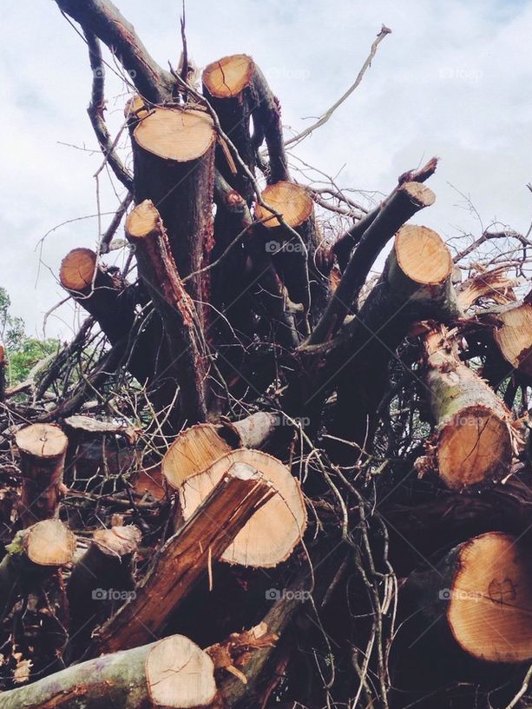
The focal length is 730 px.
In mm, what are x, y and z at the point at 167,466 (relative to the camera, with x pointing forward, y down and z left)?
(3035, 464, 411)

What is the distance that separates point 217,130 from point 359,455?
175 cm

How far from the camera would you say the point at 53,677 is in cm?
253

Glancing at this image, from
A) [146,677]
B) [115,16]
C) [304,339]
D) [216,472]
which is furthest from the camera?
[304,339]

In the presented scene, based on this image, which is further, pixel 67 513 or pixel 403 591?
pixel 67 513

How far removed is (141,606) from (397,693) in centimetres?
122

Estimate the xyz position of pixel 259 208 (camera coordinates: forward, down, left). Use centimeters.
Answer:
(409, -81, 4)

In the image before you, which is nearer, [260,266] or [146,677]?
[146,677]

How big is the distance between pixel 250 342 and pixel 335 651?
1.83 metres

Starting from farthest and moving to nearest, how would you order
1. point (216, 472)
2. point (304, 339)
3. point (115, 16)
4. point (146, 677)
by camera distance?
point (304, 339)
point (115, 16)
point (216, 472)
point (146, 677)

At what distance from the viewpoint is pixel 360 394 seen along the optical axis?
12.1 feet

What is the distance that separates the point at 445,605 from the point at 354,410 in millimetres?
1280

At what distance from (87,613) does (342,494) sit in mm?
1243

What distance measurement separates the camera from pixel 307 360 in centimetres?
366

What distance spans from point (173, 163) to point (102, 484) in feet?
5.35

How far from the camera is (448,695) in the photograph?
2928mm

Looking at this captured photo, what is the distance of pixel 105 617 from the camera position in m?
3.02

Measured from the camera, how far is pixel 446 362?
345 cm

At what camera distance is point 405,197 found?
3104mm

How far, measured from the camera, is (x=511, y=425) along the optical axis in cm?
295

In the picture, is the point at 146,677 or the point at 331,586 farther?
the point at 331,586

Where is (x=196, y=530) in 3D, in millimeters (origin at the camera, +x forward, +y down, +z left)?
(2484, 599, 236)

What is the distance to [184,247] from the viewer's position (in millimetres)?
3616
